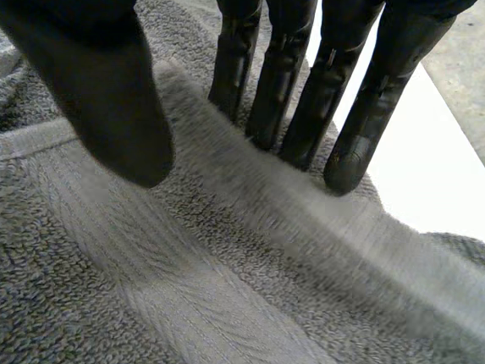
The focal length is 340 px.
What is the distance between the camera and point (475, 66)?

60.3 centimeters

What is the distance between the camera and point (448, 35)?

64.3 centimeters

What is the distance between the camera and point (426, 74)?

65.3 centimeters

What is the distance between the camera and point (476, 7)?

60.9 centimeters

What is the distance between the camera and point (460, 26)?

62.7 centimeters

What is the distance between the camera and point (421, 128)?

51.5 centimeters

